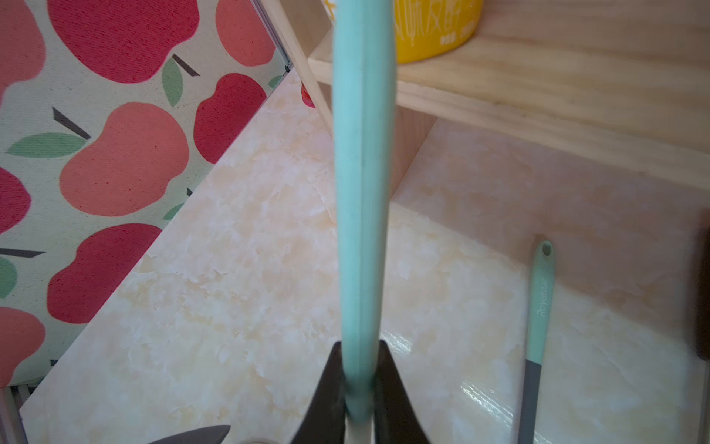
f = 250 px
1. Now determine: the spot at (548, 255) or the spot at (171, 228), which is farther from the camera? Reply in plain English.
The spot at (171, 228) is further away.
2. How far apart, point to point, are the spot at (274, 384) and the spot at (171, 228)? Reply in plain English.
0.301 meters or so.
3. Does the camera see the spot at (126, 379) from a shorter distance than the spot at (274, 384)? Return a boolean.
false
